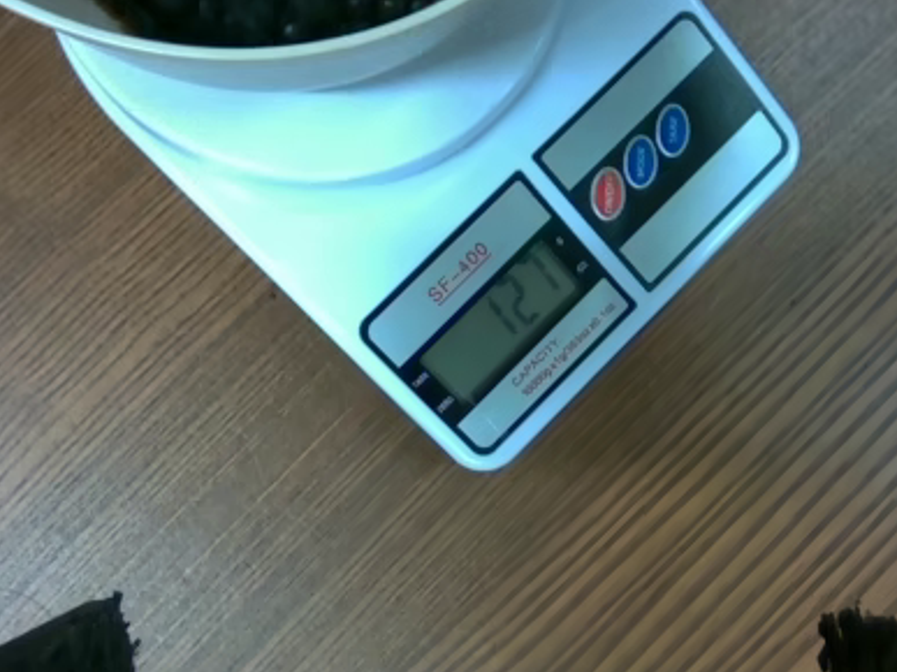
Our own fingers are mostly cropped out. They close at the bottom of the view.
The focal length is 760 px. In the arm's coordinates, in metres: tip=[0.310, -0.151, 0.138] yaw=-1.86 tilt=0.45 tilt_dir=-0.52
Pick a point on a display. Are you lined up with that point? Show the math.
Display: pixel (529, 297)
Where the gripper would land: (446, 477)
Gap right in the picture ≈ 0.024 m
Gap up in the picture ≈ 0.057 m
Picture right, in the arm's axes = (cos(yaw), sin(yaw)) = (cos(-1.86), sin(-1.86)) = (-0.285, -0.958)
Picture up, in the arm's axes = (-sin(yaw), cos(yaw)) = (0.958, -0.285)
Move = gap right × picture right + gap up × picture up = 0.024 × (-0.285, -0.958) + 0.057 × (0.958, -0.285) = (0.048, -0.039) m
Goal = tip + move = (0.310, -0.151) + (0.048, -0.039) = (0.358, -0.190) m
Distance to move = √(0.048² + (-0.039)²) = 0.062 m
Lined up (within 0.02 m)? 0.062 ≥ 0.02, so no
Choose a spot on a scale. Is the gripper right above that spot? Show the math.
Scale: pixel (483, 202)
Where the gripper would land: (446, 477)
Gap right in the picture ≈ 0.009 m
Gap up in the picture ≈ 0.084 m
Picture right, in the arm's axes = (cos(yaw), sin(yaw)) = (cos(-1.86), sin(-1.86)) = (-0.285, -0.958)
Picture up, in the arm's axes = (-sin(yaw), cos(yaw)) = (0.958, -0.285)
Move = gap right × picture right + gap up × picture up = 0.009 × (-0.285, -0.958) + 0.084 × (0.958, -0.285) = (0.078, -0.033) m
Goal = tip + move = (0.310, -0.151) + (0.078, -0.033) = (0.388, -0.184) m
Distance to move = √(0.078² + (-0.033)²) = 0.085 m
Lined up (within 0.02 m)? 0.085 ≥ 0.02, so no
